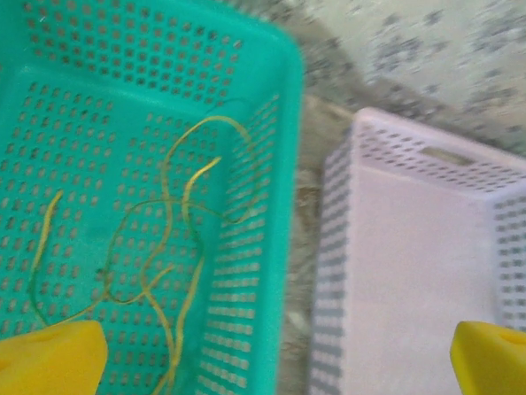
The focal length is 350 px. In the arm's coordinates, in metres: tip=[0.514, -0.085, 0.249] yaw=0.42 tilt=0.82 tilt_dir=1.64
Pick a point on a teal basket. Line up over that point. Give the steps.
Teal basket: pixel (97, 81)
Spot straight below the gripper: (187, 329)
Offset right in the image ≈ -0.099 m
Offset up in the image ≈ 0.215 m
Image right, in the arm's axes = (cos(yaw), sin(yaw)) = (cos(0.42), sin(0.42)) = (0.913, 0.408)
Image up, in the arm's axes = (-sin(yaw), cos(yaw)) = (-0.408, 0.913)
Move = offset right * image right + offset up * image up = -0.099 * (0.913, 0.408) + 0.215 * (-0.408, 0.913) = (-0.178, 0.156) m
Goal = tip + move = (0.514, -0.085) + (-0.178, 0.156) = (0.336, 0.071) m
Distance to move = sqrt((-0.178)^2 + 0.156^2) = 0.237 m
Already lined up (within 0.02 m)? 0.237 >= 0.02, so no
